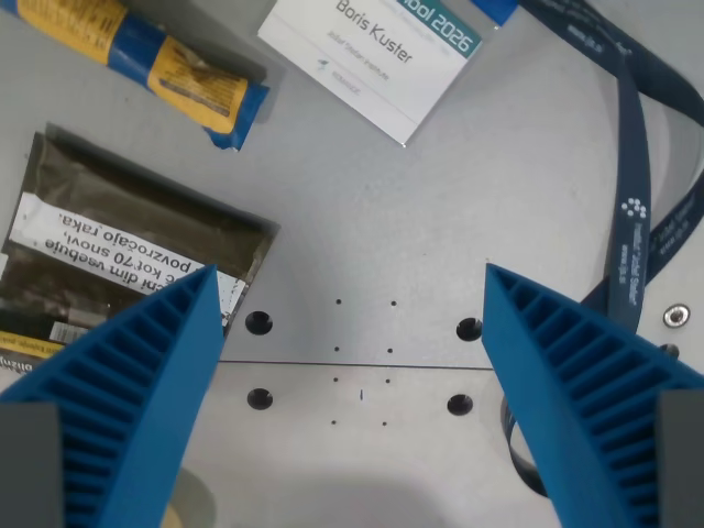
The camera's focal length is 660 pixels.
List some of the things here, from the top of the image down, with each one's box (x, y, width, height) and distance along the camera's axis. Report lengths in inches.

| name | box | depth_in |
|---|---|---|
| dark blue lanyard | [503, 0, 201, 495] | 16.0 |
| blue and yellow tube | [0, 0, 268, 150] | 13.8 |
| white name badge | [258, 0, 224, 144] | 14.6 |

